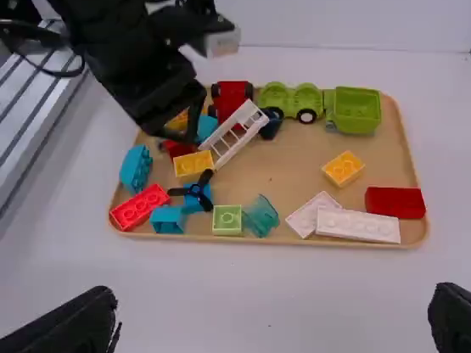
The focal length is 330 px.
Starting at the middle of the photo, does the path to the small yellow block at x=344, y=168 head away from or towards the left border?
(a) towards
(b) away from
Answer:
b
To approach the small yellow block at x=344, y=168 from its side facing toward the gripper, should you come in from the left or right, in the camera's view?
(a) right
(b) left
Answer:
b
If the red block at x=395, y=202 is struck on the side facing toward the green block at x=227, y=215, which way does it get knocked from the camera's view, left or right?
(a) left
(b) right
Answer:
b
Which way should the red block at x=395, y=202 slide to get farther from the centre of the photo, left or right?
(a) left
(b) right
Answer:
b
